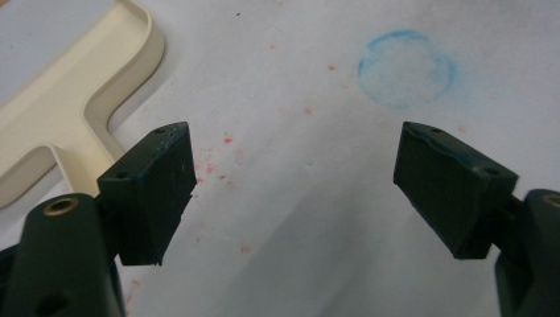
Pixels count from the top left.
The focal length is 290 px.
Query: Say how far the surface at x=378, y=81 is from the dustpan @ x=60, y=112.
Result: approx 21.5cm
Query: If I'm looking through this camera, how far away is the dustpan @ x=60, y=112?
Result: Close to 20.3cm.
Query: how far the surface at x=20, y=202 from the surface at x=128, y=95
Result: approx 9.4cm
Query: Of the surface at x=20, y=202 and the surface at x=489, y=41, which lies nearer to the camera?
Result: The surface at x=489, y=41 is closest.
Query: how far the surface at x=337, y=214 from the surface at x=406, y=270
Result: Approximately 3.4cm.
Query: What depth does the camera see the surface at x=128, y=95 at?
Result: That's 18.9cm.
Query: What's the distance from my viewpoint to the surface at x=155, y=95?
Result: 18.5cm or so.
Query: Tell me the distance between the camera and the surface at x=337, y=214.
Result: I'd estimate 12.5cm.
